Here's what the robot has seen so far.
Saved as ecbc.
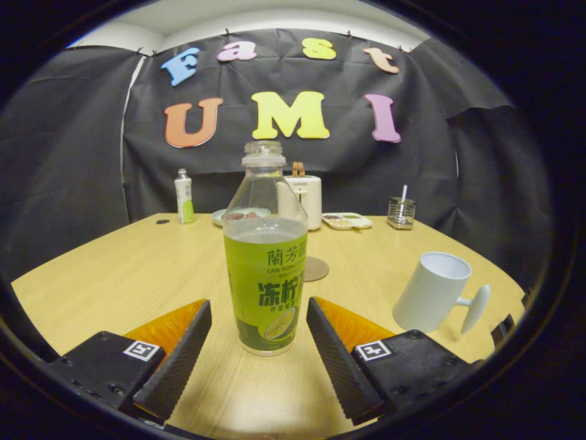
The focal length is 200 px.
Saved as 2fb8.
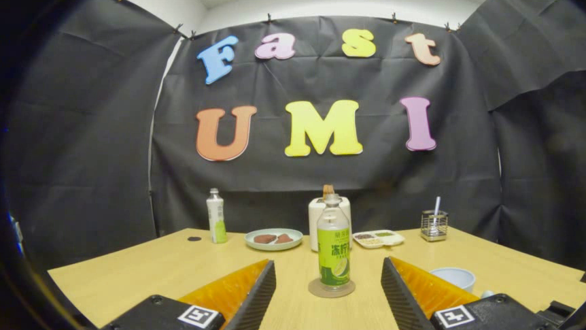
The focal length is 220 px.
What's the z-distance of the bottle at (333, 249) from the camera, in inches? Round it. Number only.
14
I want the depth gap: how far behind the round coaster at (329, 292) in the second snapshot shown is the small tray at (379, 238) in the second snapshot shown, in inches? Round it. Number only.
11
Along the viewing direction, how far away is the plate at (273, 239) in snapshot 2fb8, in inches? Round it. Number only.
29
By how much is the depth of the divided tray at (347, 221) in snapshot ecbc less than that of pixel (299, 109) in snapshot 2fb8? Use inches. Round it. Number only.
15
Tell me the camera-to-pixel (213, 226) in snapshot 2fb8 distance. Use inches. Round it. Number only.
27
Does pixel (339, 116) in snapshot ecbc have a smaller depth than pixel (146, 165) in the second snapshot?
yes
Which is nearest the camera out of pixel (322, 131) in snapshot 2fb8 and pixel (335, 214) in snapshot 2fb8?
pixel (335, 214) in snapshot 2fb8
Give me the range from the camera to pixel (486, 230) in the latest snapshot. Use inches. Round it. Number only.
28
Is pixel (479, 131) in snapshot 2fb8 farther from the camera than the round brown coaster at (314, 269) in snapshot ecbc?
yes
